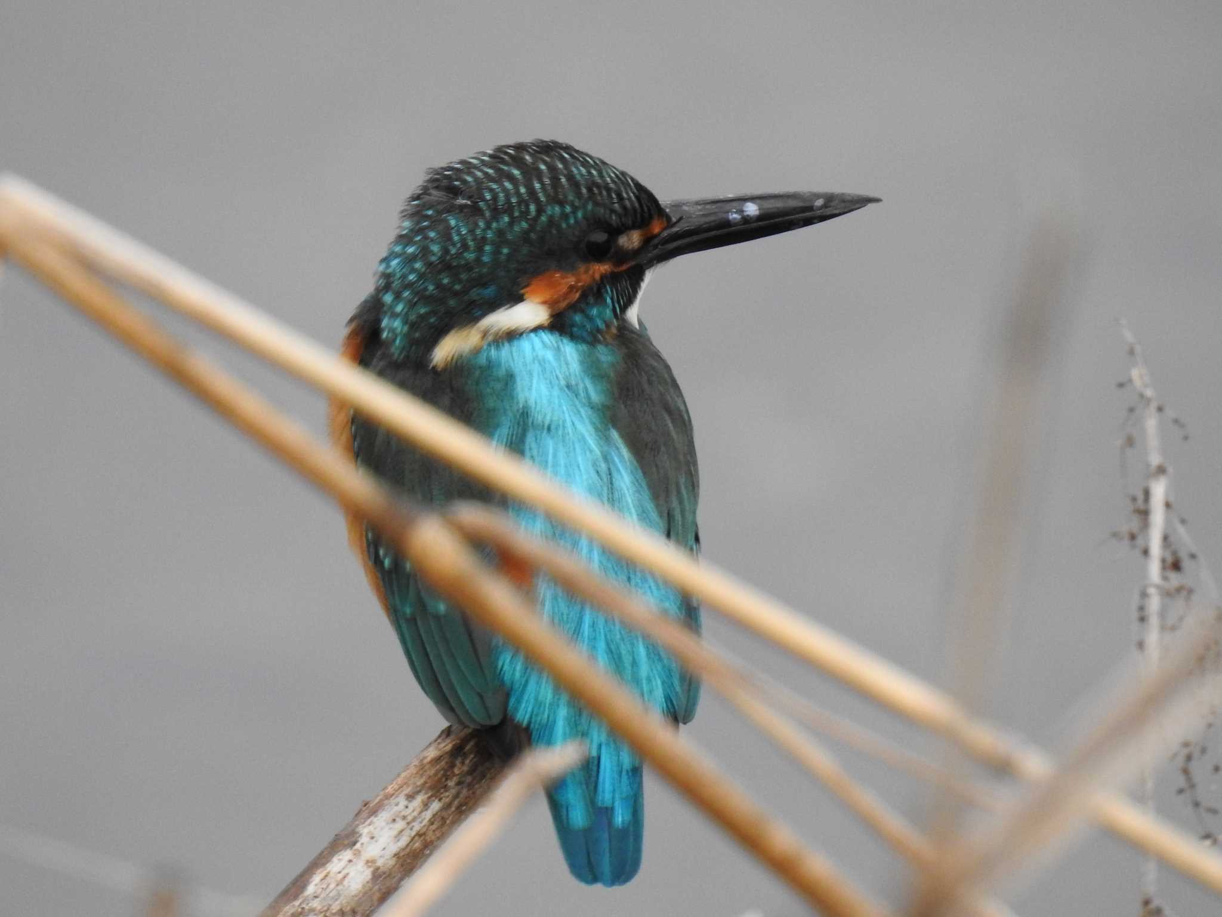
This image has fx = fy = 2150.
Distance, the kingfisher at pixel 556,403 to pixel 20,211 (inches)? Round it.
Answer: Roughly 6 in.
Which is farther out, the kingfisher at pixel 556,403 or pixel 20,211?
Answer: The kingfisher at pixel 556,403.
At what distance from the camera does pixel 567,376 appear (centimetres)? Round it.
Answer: Roughly 36 cm.
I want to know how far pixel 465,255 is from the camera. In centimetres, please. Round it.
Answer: Roughly 36 cm.
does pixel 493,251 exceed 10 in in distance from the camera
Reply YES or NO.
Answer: YES.
